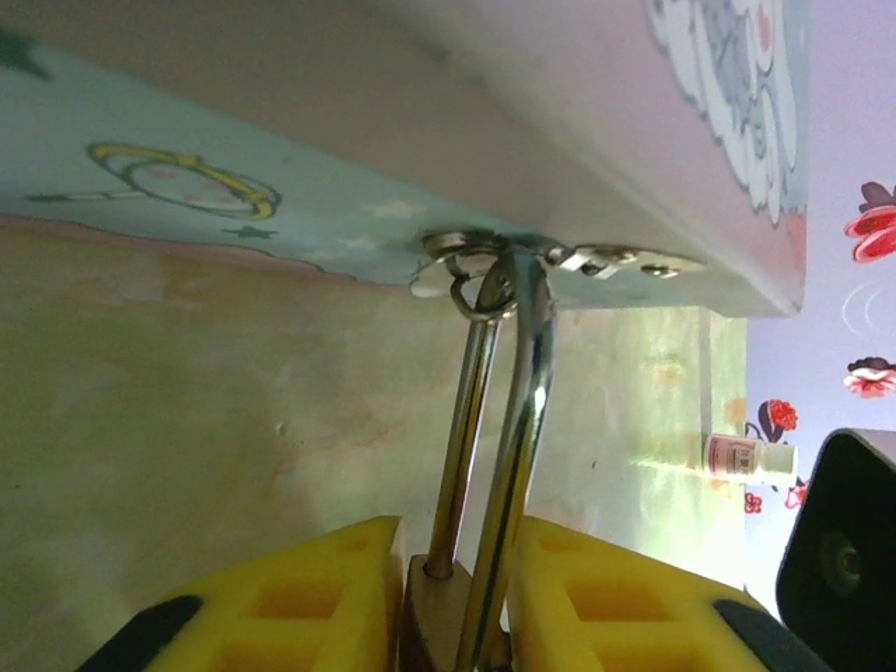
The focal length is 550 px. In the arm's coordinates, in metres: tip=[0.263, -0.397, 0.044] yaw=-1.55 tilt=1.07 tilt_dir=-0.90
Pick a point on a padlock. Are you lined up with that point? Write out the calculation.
Padlock: pixel (431, 623)
Going straight down, the gripper lands at: (339, 485)
Error right in the image ≈ -0.013 m, after correcting for the viewing angle (in raw pixels, the point is right of the landing spot)
Error up in the image ≈ -0.014 m
Image right, in the arm's axes = (cos(yaw), sin(yaw)) = (cos(-1.55), sin(-1.55)) = (0.021, -1.000)
Image up, in the arm's axes = (-sin(yaw), cos(yaw)) = (1.000, 0.021)
Move = error right · image right + error up · image up = -0.013 · (0.021, -1.000) + (-0.014) · (1.000, 0.021) = (-0.014, 0.013) m
Goal = tip + move = (0.263, -0.397) + (-0.014, 0.013) = (0.249, -0.384) m
Distance to move = √((-0.014)² + 0.013²) = 0.019 m
Lined up (within 0.02 m)? 0.019 < 0.02, so yes
